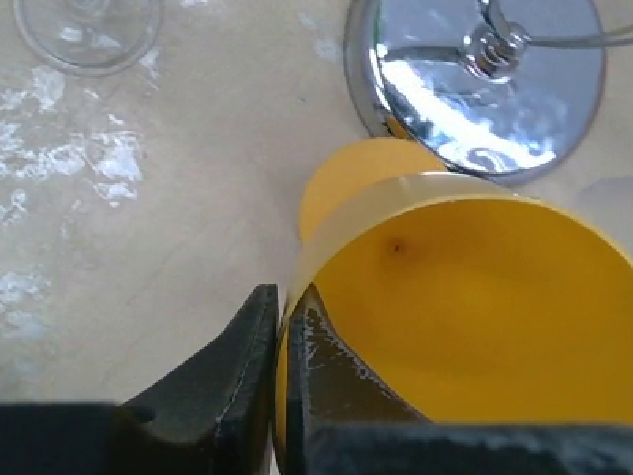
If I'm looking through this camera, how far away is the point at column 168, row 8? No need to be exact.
298 millimetres.

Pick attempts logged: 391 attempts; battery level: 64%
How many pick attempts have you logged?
I have logged 391 attempts.

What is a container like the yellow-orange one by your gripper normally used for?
It is normally used for holding drinks or food.

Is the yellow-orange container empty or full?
It looks empty, apart from a small dark speck inside.

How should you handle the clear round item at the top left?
Gently, as it may be breakable.

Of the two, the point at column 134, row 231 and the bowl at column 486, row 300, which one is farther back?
The point at column 134, row 231.

